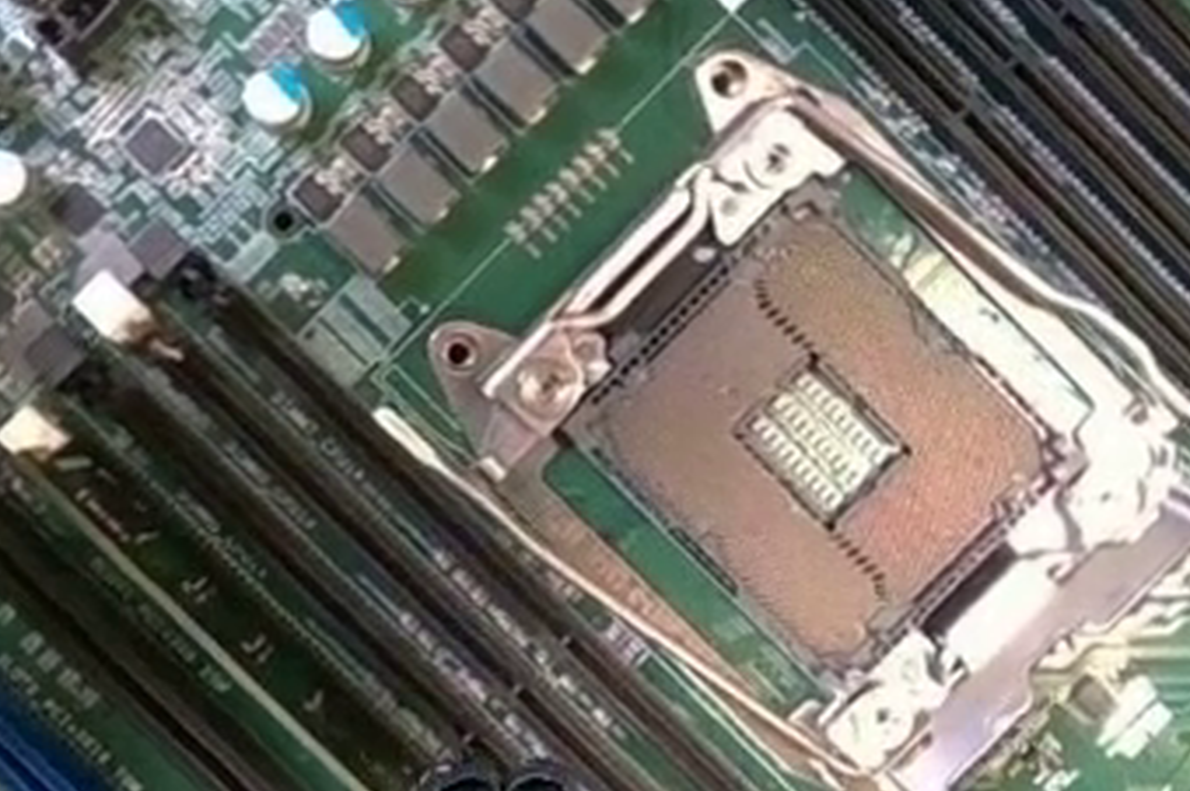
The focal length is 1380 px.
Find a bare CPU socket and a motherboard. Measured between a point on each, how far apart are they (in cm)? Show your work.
Bare CPU socket: pixel (817, 418), depth ≈ 20.5 cm
Motherboard: pixel (327, 239), depth ≈ 20.5 cm
Gap in the image plane ≈ 7.7 cm
Depth gap = 20.5 - 20.5 = 0.0 cm
Total distance = √(gap in the image plane² + depth gap²) = √(7.7² + 0.0²) = 7.7 cm
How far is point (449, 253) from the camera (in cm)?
20.5
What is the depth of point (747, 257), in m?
0.20
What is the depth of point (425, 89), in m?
0.20
